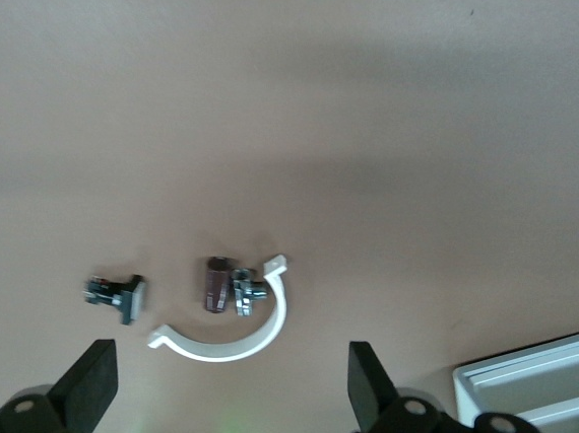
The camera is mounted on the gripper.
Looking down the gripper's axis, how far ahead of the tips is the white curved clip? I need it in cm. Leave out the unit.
32.5
